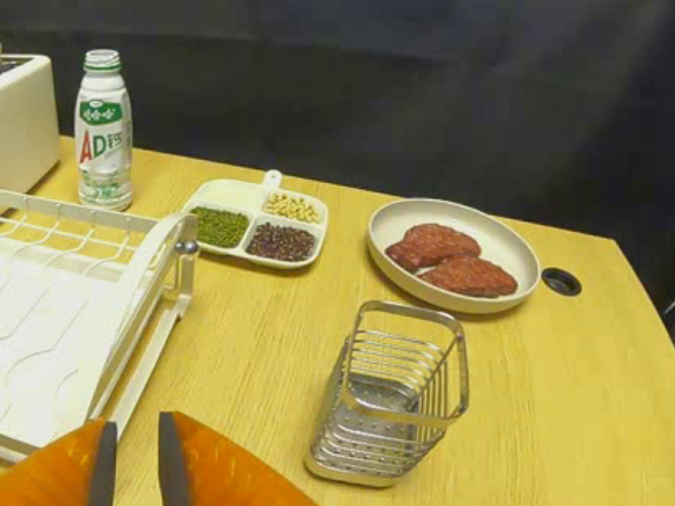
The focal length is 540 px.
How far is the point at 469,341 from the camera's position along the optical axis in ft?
1.599

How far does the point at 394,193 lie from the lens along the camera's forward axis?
859 mm

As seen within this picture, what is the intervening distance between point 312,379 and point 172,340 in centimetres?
11.8

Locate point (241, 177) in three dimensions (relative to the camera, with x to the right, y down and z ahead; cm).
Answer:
(-12.8, -11.7, 70.8)

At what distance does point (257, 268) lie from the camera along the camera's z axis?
532 millimetres

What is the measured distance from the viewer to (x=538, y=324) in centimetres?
53.0

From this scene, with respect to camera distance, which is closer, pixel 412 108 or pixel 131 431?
pixel 131 431

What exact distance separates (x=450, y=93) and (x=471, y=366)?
0.490 meters

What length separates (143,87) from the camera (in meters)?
0.737

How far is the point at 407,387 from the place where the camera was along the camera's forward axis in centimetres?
38.2

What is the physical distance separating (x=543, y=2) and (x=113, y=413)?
0.806m

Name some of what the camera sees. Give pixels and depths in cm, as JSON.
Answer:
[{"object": "bowl", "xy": [451, 253], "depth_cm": 59.1}, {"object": "basket", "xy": [389, 390], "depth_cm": 38.6}, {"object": "bottle", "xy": [107, 129], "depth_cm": 49.4}]

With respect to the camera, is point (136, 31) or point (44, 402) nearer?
point (44, 402)

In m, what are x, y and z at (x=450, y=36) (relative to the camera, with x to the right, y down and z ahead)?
(0.188, -0.345, 0.718)

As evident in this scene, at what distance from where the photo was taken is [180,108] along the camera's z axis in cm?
76.1

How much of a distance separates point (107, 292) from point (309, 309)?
181 millimetres

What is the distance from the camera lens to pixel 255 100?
2.497 ft

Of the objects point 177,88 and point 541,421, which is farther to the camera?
point 177,88
